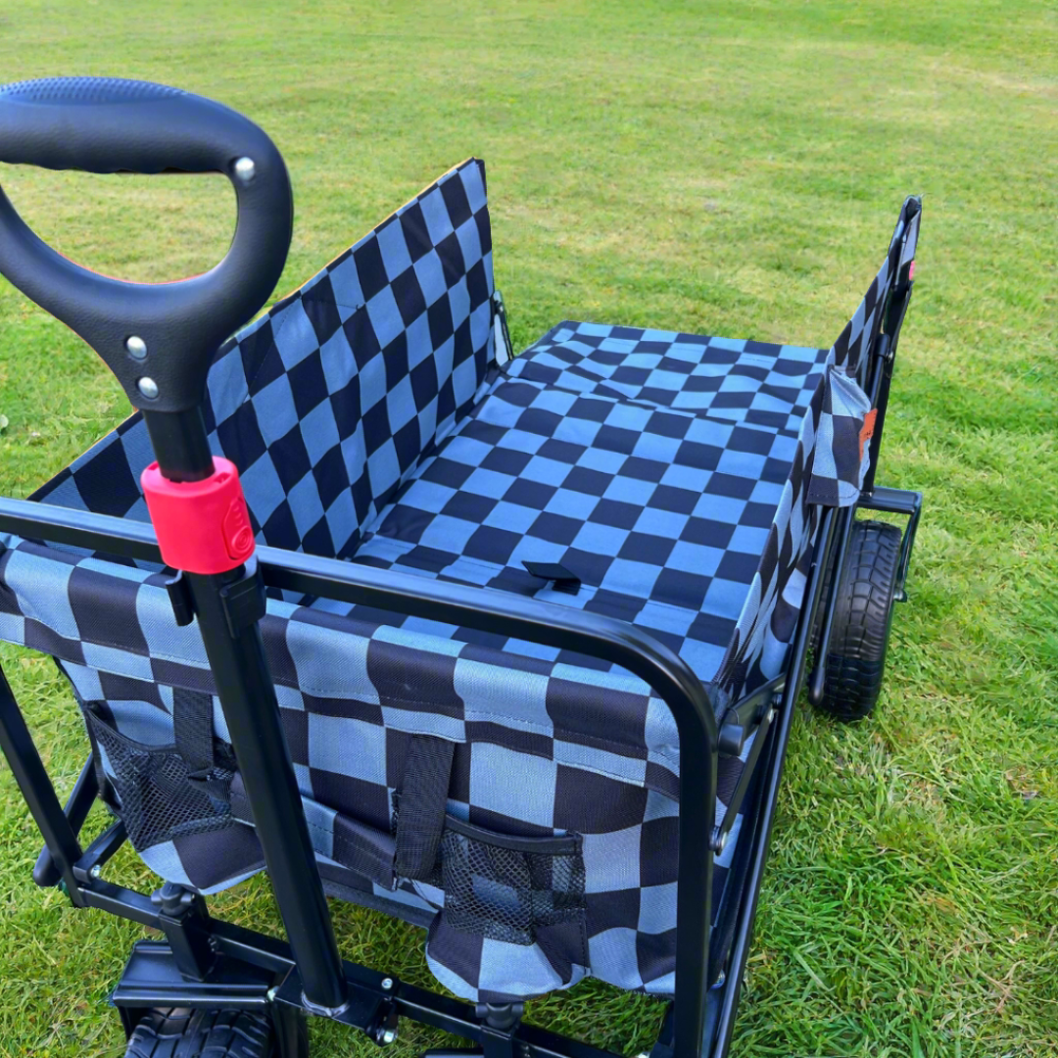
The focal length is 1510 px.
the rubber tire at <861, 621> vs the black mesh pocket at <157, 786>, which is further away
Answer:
The rubber tire.
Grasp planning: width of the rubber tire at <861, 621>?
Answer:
5.9 centimeters.
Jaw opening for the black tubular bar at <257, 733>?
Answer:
3.1 centimeters.
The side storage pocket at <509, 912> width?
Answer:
12.3 centimeters.
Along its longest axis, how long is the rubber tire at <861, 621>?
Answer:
20.7 centimeters.
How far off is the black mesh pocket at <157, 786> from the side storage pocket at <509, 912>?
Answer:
27.8 centimeters.
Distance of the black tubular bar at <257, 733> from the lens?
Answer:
94.7 centimeters.
